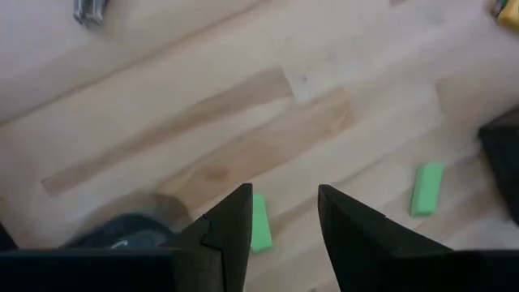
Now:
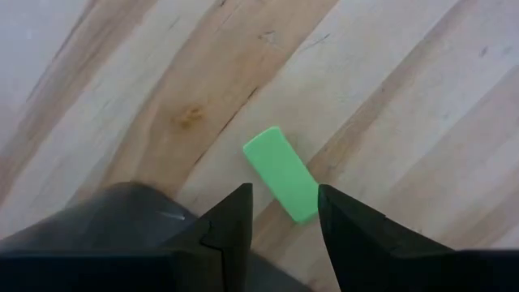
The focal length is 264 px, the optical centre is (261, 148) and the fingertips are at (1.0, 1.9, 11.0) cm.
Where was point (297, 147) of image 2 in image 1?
[268, 209]
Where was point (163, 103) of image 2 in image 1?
[206, 164]
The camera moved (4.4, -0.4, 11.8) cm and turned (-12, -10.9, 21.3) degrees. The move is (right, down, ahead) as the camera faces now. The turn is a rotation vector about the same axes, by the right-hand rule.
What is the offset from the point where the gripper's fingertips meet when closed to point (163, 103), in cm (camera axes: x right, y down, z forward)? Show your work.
Same point in image 1: (206, 164)
Lens distortion: small
Without the rotation = (206, 164) rotated by (12, 10.9, -21.3) degrees = (255, 119)
Shift in x = 255 - 163 = 92 px
Pixels from centre = 255 - 261 = -6 px
Depth = (focal length · move right - pixels from centre · move ahead) / shift = (264 · 4.4 - (-6) · 11.8) / 92 = (1161.6 - (-70.8)) / 92 = 1232.4 / 92 = 13.4 cm
Right of the camera = (x - centre x) · depth / focal length = (163 - 261) · 13.4 / 264 = -5.0 cm
Down from the camera = (y - centre y) · depth / focal length = (103 - 148) · 13.4 / 264 = -2.3 cm
Offset = (right, down, depth) - fingertips = (-5.0, -2.3, 13.4) - (1.0, 1.9, 11.0) = (-6.0, -4.2, 2.4) cm
Would closing now pinch that exact spot? no
